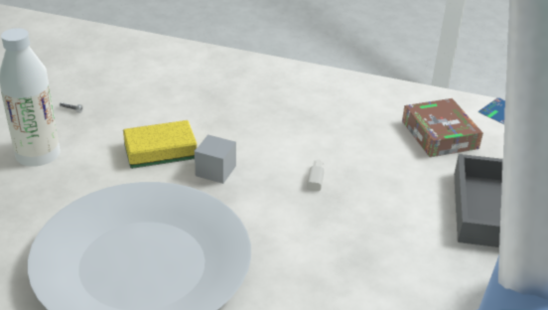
Prompt: Tell me the distance between the surface at (45, 47) and the plate at (139, 259).
Response: That's roughly 51 cm.

Prompt: What's the depth of the surface at (29, 54) in this frame?
Response: About 90 cm.

Prompt: The plate at (139, 259) is it farther from camera than the box at (442, 127)?
Response: Nope.

Prompt: Estimate the distance between the camera and the block at (215, 158).
Response: I'd estimate 93 cm.

Prompt: Depth-wise, the surface at (445, 115) or the surface at (92, 237): which comes first?
Response: The surface at (92, 237) is closest.

Prompt: How much distance separates the camera from the bottle at (27, 101)?
Response: Its depth is about 91 cm.

Prompt: Does the surface at (138, 191) appear deeper in the image than the surface at (514, 161)?
Response: Yep.

